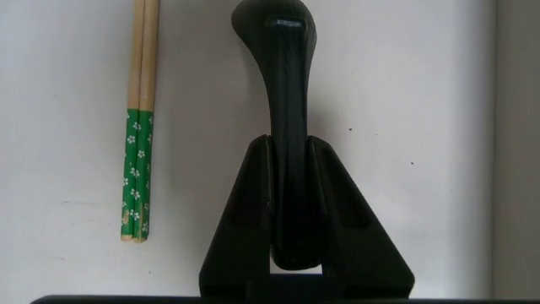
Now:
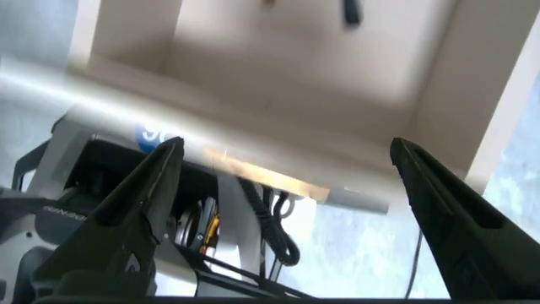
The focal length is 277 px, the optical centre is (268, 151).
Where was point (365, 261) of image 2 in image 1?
out of view
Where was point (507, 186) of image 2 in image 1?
out of view
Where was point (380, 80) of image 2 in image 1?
out of view
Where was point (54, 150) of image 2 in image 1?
out of view
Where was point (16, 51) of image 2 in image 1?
out of view
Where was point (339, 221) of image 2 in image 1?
out of view
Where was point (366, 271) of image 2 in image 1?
out of view
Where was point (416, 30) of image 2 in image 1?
[452, 204]
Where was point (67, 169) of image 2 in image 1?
out of view
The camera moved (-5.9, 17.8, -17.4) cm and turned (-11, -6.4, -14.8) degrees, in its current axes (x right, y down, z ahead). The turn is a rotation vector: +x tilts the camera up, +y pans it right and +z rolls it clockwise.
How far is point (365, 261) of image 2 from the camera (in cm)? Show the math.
In image 1: out of view, so can't triangulate
Estimated depth ≈ 73.7 cm
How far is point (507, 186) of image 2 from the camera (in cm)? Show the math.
In image 1: out of view, so can't triangulate
Estimated depth ≈ 68.7 cm
